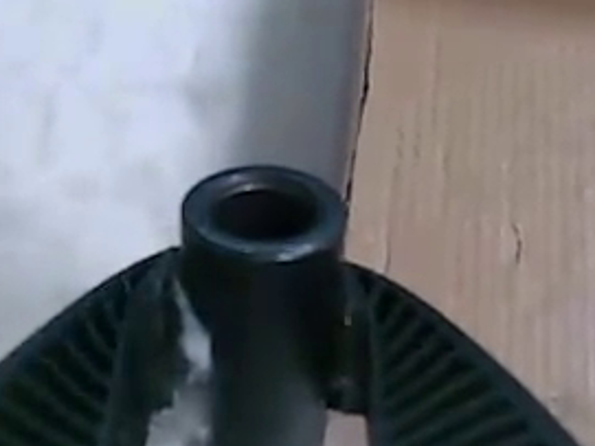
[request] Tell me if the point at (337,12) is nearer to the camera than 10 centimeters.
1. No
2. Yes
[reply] 1.
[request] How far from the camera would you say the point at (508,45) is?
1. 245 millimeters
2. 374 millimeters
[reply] 1.
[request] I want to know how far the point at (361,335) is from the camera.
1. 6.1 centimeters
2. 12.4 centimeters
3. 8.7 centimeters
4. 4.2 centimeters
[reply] 2.
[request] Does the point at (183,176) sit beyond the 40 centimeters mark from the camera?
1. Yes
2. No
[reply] 2.
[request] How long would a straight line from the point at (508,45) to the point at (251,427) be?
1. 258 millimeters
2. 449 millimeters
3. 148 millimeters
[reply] 3.
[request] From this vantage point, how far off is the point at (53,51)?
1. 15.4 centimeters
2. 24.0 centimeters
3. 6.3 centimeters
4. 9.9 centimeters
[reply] 2.
